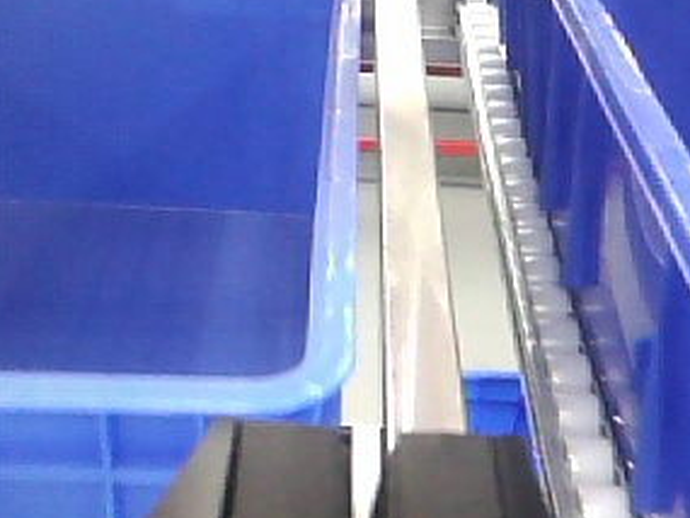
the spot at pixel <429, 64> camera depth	1.256 metres.
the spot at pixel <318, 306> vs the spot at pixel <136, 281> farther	The spot at pixel <136, 281>.
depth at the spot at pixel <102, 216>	0.745 metres.
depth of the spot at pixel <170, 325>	0.650 metres.
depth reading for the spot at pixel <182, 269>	0.700 metres.
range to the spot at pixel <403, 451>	0.113 metres.
